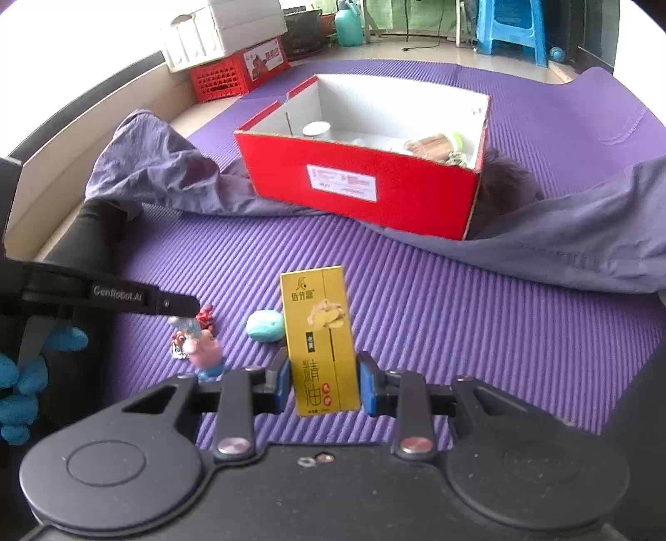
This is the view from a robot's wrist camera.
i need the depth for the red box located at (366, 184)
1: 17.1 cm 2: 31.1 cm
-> 2
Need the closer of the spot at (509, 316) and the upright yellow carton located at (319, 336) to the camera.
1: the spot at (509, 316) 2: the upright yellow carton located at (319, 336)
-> 2
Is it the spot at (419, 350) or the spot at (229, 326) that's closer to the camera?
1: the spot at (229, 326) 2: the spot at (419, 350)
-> 2
